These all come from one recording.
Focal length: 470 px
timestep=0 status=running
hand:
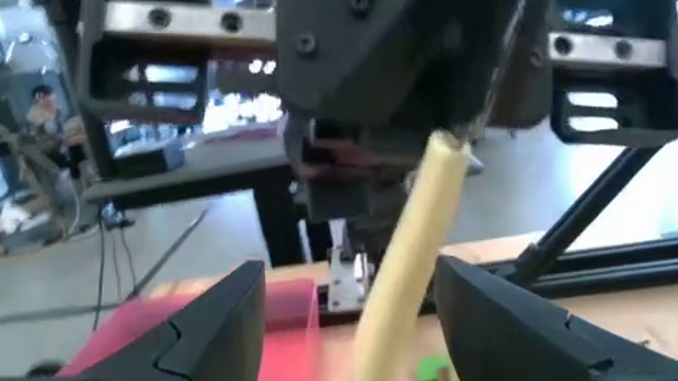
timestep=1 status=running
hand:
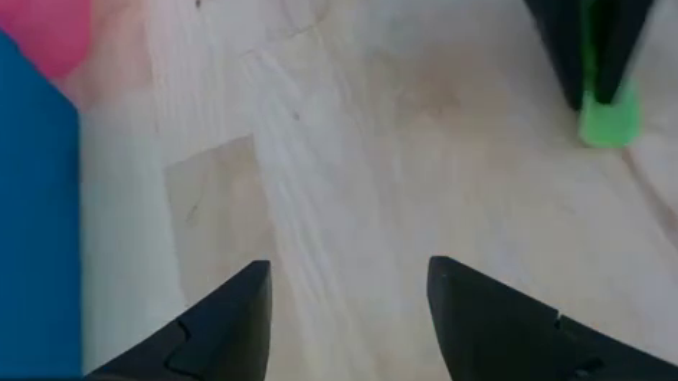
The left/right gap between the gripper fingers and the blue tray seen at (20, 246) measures 0.120 m to the left.
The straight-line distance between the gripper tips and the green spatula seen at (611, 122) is 0.133 m.
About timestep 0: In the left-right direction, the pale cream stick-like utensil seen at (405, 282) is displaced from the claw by 0.012 m to the right.
